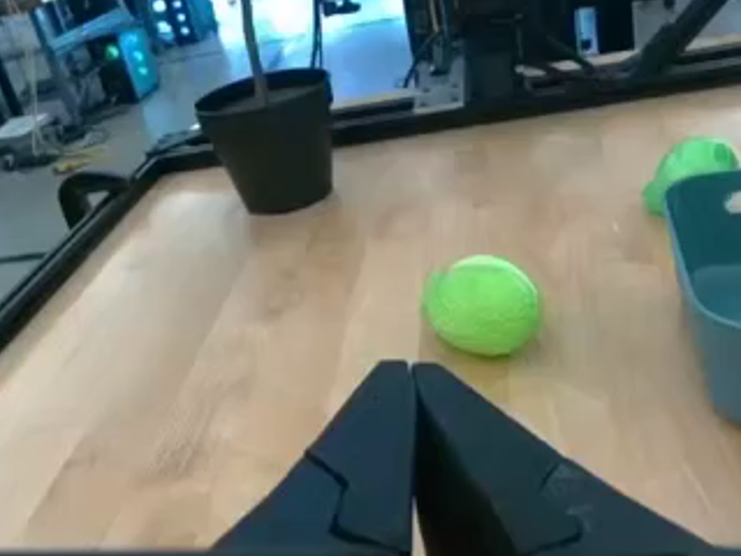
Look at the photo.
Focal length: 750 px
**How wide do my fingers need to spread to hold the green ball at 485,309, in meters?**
0.058

